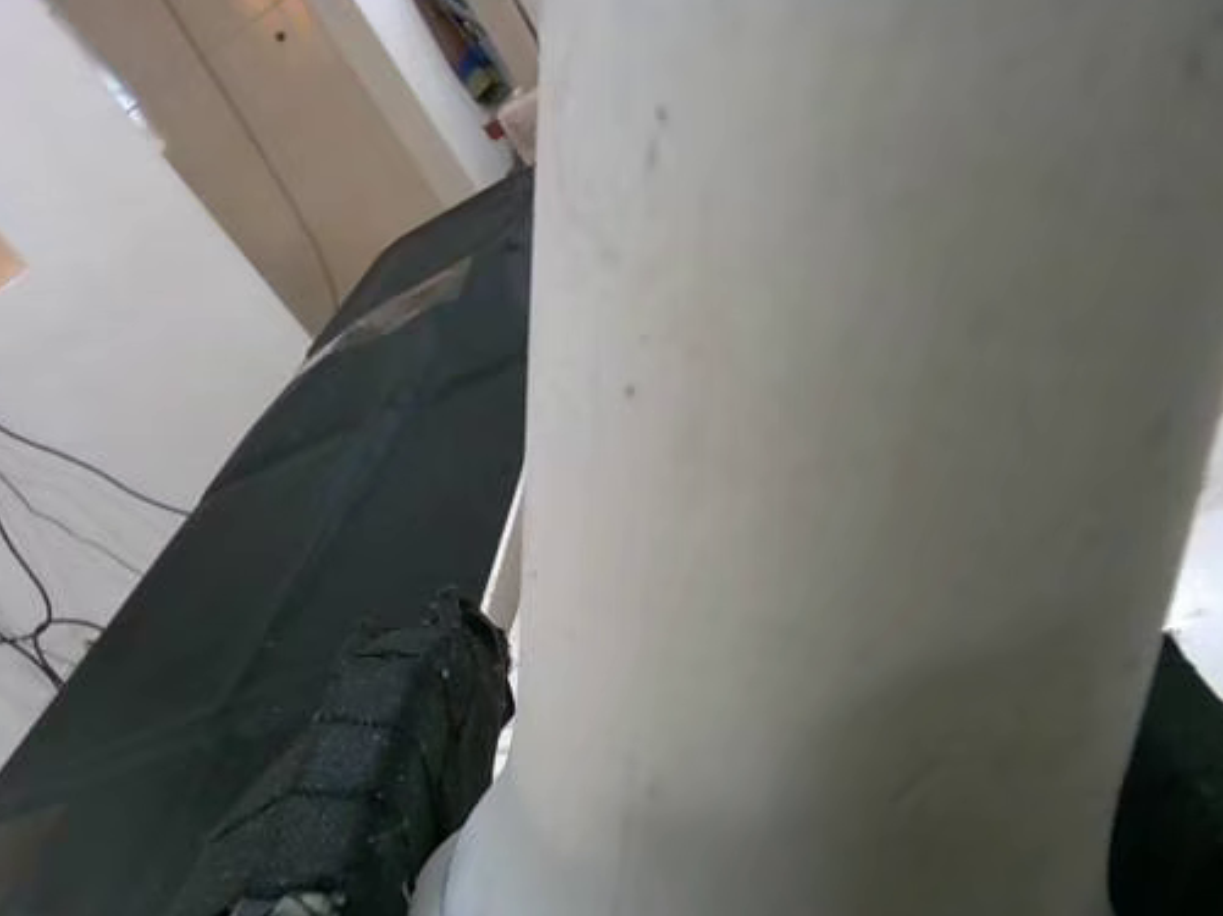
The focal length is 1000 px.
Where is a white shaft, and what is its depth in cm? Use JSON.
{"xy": [901, 223], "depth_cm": 4.8}
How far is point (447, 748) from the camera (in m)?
0.080
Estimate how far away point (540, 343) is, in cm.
6.0
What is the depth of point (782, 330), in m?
0.051
